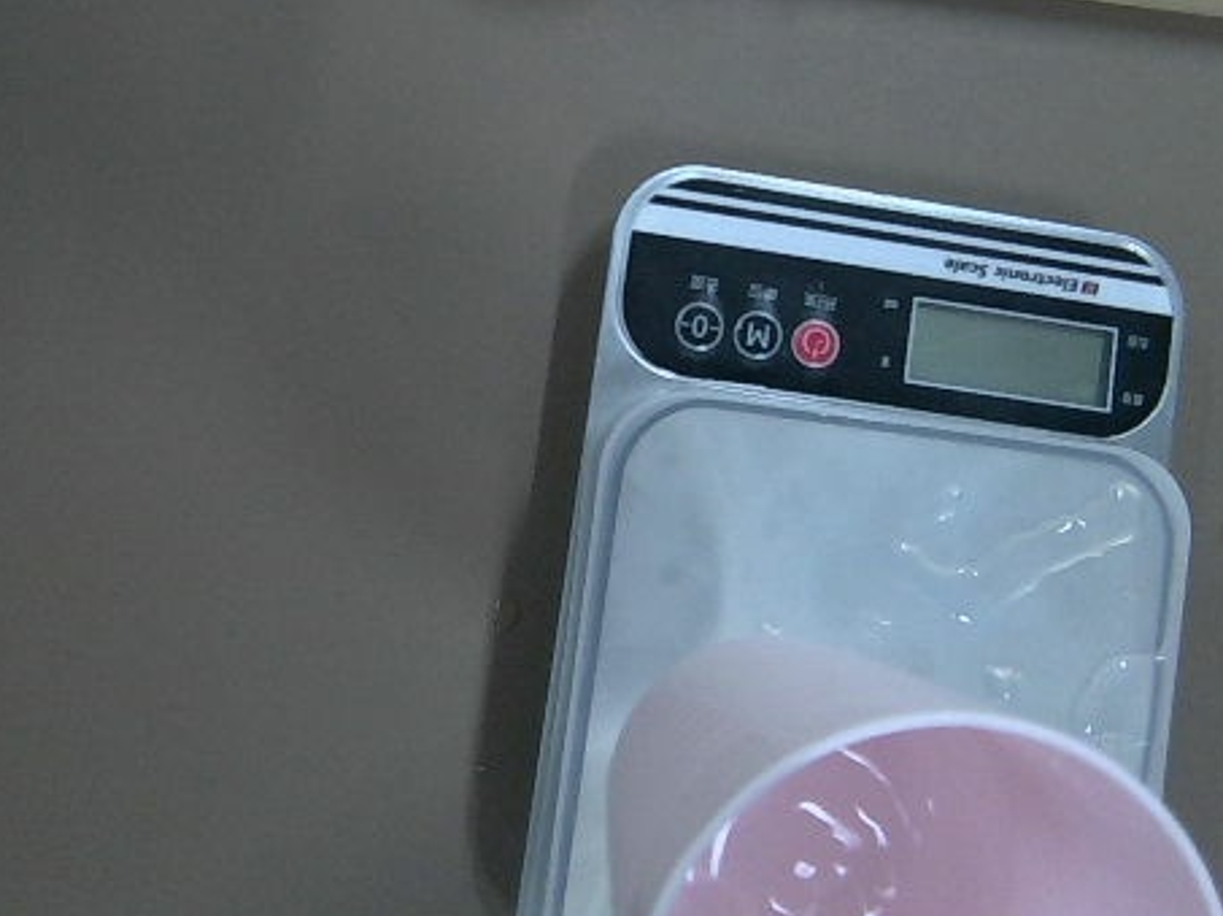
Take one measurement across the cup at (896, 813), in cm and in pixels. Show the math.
Actual span ≈ 9.3 cm
Edge pixels: (611, 813), (1167, 813)
Span in the image = 1167 − 611 = 556 px
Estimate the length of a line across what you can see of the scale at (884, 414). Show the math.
Actual span ≈ 14.6 cm
Edge pixels: (568, 570), (1175, 656)
Span in the image = √((1175 − 568)² + (656 − 570)²) = 613 px
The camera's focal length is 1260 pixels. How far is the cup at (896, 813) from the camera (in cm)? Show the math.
Depth = focal length × actual span / span in the image = 1260 × 9.3 / 556 = 21.1 cm
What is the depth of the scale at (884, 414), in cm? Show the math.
Depth = focal length × actual span / span in the image = 1260 × 14.6 / 613 = 30.0 cm
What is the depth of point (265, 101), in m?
0.311
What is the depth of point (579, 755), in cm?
27.9
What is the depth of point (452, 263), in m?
0.315
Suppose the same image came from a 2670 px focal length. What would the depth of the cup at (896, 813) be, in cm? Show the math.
Depth = focal length × actual span / span in the image = 2670 × 9.3 / 556 = 44.7 cm
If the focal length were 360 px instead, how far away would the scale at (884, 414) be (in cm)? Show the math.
Depth = focal length × actual span / span in the image = 360 × 14.6 / 613 = 8.6 cm
